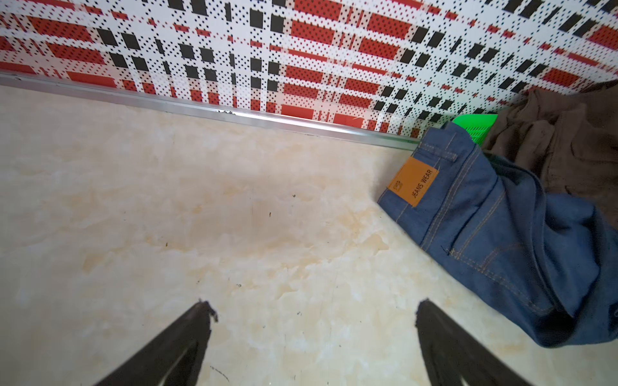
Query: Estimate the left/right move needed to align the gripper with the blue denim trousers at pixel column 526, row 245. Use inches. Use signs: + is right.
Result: +10.1
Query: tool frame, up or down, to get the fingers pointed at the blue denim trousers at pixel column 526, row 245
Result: down
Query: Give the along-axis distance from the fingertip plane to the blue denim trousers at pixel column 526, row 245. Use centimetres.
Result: 14.0
